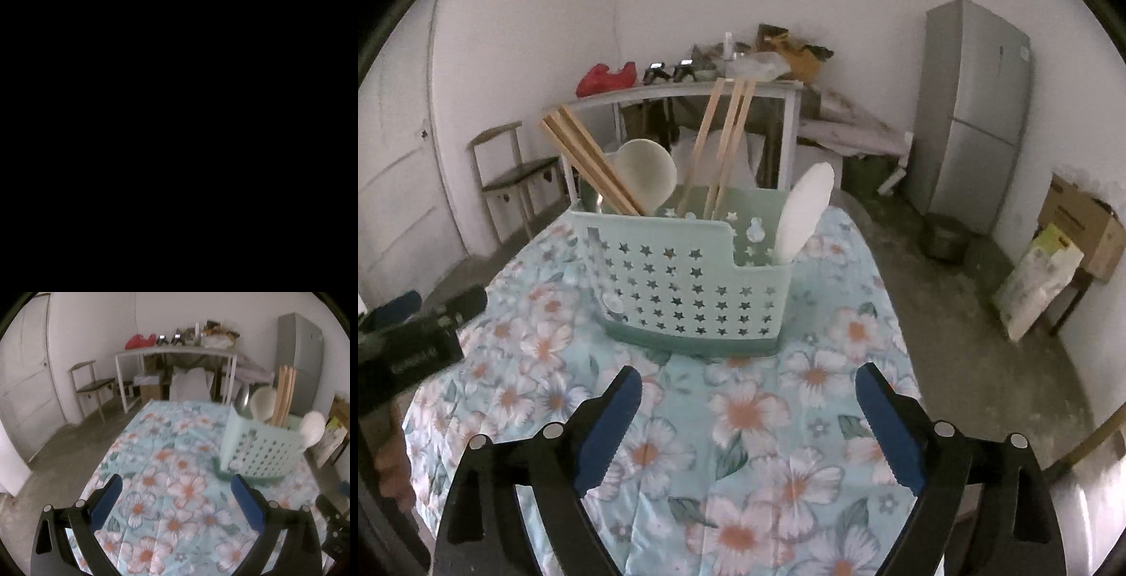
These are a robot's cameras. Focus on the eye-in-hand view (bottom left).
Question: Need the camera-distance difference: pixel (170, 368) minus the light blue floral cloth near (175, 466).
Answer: Along the depth axis, pixel (170, 368) lies beyond the light blue floral cloth near (175, 466) by 156.7 cm.

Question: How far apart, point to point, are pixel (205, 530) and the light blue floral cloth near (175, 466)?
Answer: The 3D distance between pixel (205, 530) and the light blue floral cloth near (175, 466) comes to 13.2 cm.

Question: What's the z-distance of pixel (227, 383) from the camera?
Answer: The depth of pixel (227, 383) is 156.3 cm.

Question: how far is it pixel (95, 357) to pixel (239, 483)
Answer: From pixel (95, 357) to pixel (239, 483) it is 197.5 cm.

